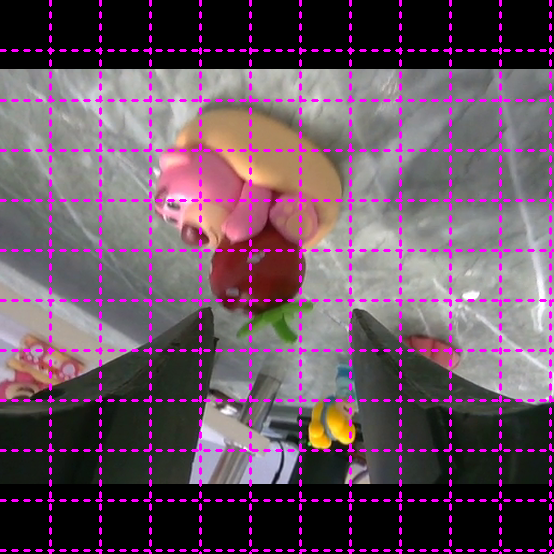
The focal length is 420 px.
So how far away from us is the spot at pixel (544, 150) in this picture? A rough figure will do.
4 inches

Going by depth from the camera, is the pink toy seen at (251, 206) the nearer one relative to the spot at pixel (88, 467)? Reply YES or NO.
NO

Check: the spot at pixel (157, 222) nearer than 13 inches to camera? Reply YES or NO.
YES

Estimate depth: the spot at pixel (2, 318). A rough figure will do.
12 inches

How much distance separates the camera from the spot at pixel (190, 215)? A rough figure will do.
5 inches

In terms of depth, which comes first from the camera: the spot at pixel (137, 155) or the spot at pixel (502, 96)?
The spot at pixel (502, 96)

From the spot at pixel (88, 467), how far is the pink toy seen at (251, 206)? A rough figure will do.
3 inches

